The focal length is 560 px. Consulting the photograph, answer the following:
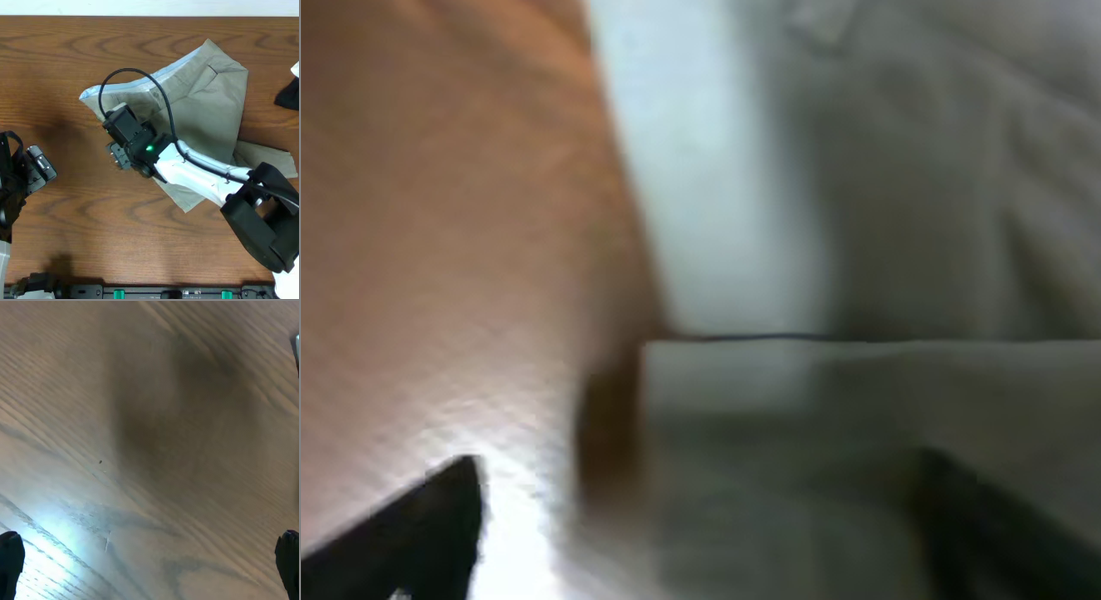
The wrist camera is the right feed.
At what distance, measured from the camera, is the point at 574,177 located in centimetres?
13.9

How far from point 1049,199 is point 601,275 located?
116 mm

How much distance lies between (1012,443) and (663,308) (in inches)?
3.56

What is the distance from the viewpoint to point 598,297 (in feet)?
0.447

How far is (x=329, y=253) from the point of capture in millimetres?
135

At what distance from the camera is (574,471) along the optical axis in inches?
5.17

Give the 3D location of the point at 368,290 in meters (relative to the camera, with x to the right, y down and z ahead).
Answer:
(-0.080, -0.002, 0.134)

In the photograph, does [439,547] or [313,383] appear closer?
[439,547]

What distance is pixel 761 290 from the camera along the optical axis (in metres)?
0.138

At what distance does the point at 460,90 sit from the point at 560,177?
0.034m

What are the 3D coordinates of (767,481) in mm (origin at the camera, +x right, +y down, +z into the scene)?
(16, 43, 132)

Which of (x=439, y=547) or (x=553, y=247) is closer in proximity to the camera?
(x=439, y=547)

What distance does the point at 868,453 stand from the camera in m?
0.134

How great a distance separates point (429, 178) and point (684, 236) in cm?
6.5

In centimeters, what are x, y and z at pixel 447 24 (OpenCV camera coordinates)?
(-6.6, -7.1, 14.2)

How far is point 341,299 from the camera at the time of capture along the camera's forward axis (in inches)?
5.25

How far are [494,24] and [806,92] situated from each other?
0.270 feet

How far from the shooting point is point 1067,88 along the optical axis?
14.6 cm

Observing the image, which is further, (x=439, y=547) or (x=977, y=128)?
(x=977, y=128)

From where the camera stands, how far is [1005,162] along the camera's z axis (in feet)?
0.469

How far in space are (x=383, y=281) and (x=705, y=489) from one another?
3.63 inches
